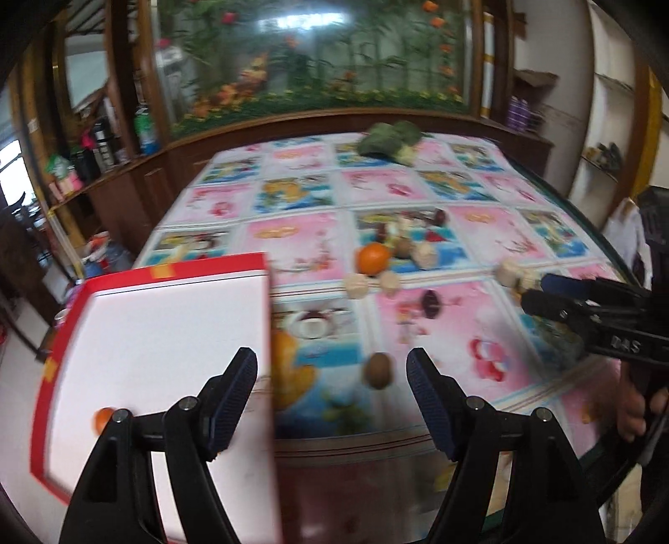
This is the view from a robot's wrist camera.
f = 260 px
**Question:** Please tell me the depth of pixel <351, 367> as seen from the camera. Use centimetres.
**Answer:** 18.9 centimetres

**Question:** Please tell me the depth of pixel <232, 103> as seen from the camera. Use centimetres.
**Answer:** 100.8 centimetres

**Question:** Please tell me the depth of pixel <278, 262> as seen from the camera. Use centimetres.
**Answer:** 27.7 centimetres

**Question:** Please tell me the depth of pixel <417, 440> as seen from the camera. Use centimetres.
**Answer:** 14.3 centimetres

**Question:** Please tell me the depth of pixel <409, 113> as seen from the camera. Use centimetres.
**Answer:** 108.7 centimetres

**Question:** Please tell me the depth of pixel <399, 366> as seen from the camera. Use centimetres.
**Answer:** 18.6 centimetres

